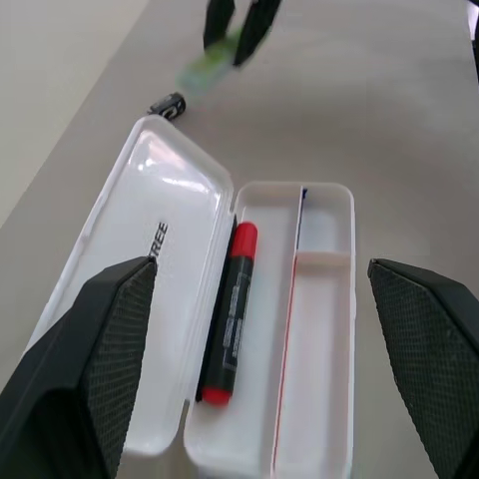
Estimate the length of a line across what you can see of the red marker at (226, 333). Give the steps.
Real size ≈ 12.3 cm
Edge pixels: (214, 405), (245, 222)
Apparent size = √((245 - 214)² + (405 - 222)²) = 186 px
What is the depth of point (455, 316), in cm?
6.8
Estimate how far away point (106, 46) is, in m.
0.475
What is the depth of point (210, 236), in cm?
27.2
